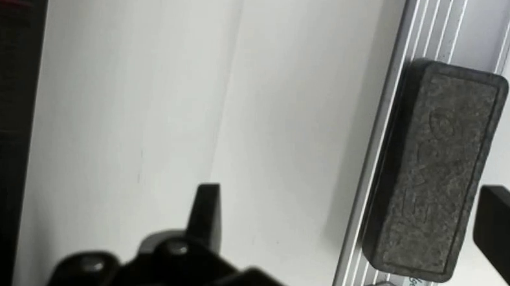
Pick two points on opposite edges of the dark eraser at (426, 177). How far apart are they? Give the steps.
Actual size ~ 12.1 cm
Edge pixels: (397, 274), (459, 67)
Size in the image = sqrt((459 - 397)**2 + (274 - 67)**2) = 216 px
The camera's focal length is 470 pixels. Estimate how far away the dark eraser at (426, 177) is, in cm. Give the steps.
Depth = focal length * actual size / size in the image = 470 * 12.1 / 216 = 26.3 cm
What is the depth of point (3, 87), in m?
1.05
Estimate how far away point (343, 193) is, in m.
0.37
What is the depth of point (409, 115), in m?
0.26
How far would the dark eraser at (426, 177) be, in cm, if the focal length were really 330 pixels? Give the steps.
Depth = focal length * actual size / size in the image = 330 * 12.1 / 216 = 18.5 cm
